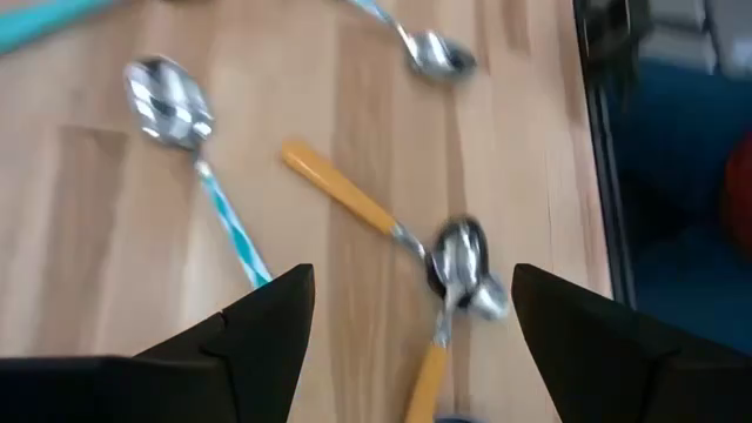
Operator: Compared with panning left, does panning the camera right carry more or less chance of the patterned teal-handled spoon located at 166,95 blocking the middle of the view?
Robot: Less.
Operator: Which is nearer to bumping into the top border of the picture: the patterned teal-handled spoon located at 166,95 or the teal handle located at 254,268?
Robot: The patterned teal-handled spoon.
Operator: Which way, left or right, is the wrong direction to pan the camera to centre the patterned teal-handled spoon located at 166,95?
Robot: Right.
